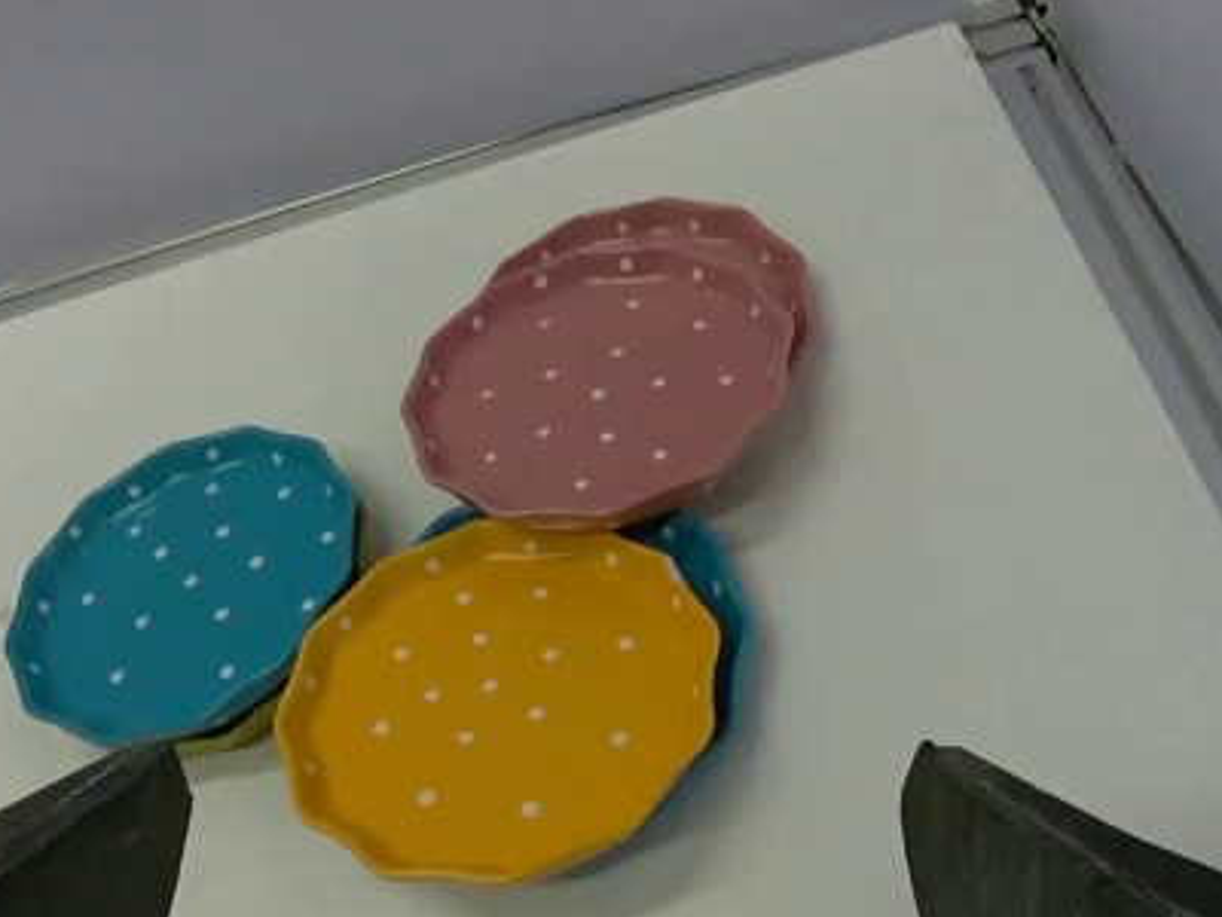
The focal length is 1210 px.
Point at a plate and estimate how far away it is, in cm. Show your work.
Pixel: (496, 704)
Edge pixels: (291, 688), (714, 717)
Size in the image = √((714 - 291)² + (717 - 688)²) = 424 px
Physical size ≈ 19.2 cm
Depth = focal length · physical size / size in the image = 1210 · 19.2 / 424 = 54.8 cm
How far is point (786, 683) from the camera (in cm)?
53.0
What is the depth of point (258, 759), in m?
0.59
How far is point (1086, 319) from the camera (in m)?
0.58
